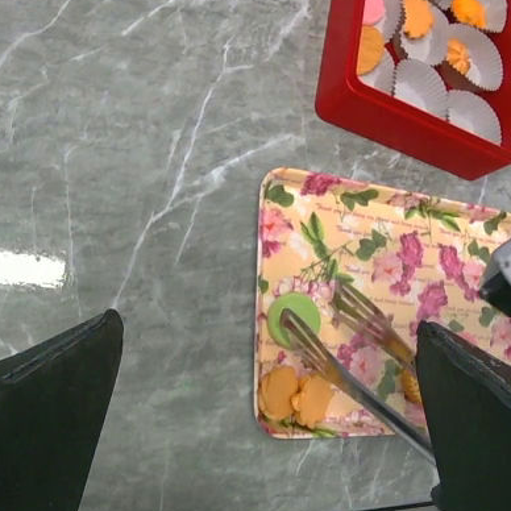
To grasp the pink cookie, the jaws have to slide right.
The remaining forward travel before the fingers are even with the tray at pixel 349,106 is 30.2 cm.
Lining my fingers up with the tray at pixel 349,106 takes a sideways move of 5.4 cm to the right.
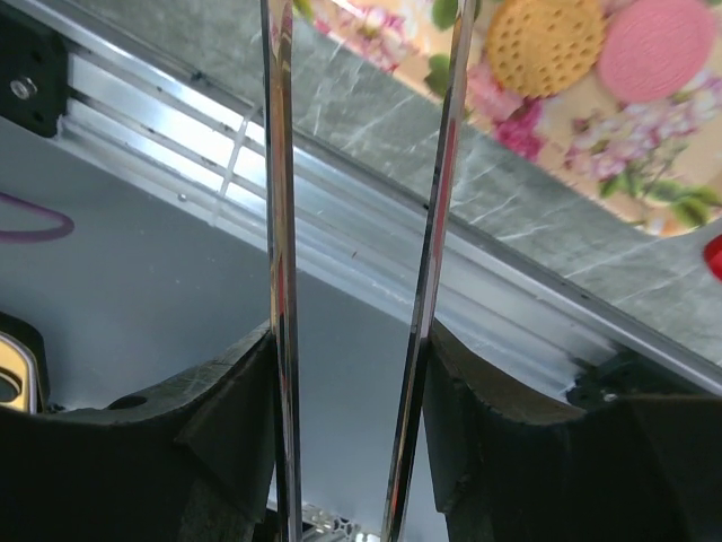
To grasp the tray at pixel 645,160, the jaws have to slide right.
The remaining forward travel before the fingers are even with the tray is 10.8 cm.
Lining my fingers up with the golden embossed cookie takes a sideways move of 8.0 cm to the right.
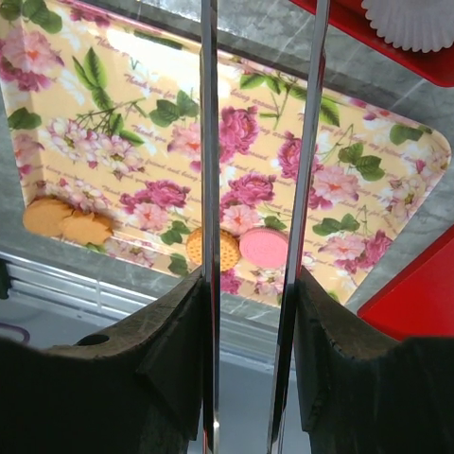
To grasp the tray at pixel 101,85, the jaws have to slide left.
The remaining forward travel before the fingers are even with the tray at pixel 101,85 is 14.9 cm.
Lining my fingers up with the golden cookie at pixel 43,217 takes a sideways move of 18.7 cm to the left.
